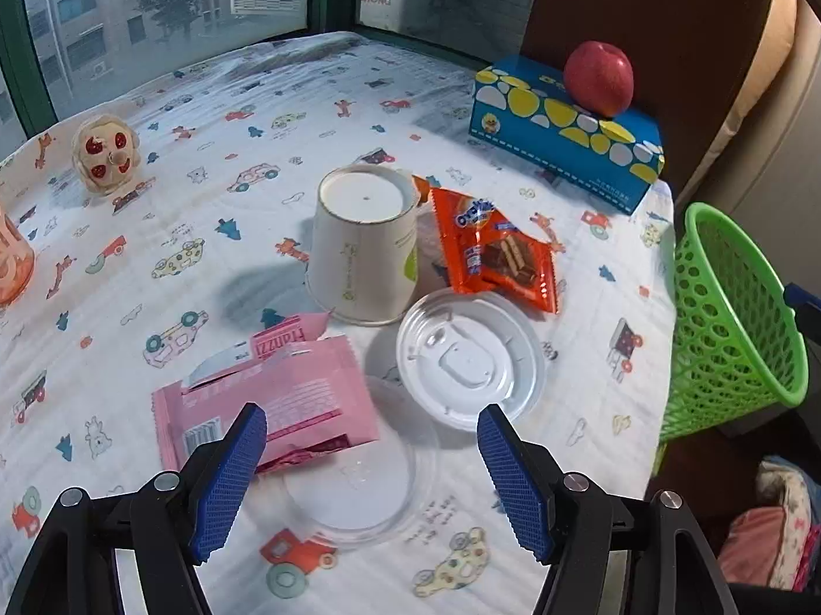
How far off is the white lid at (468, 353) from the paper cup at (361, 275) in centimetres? 8.3
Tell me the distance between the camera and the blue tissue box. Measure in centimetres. 30.8
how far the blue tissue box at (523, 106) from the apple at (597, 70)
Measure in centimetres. 9.6
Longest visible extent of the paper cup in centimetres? 9.8
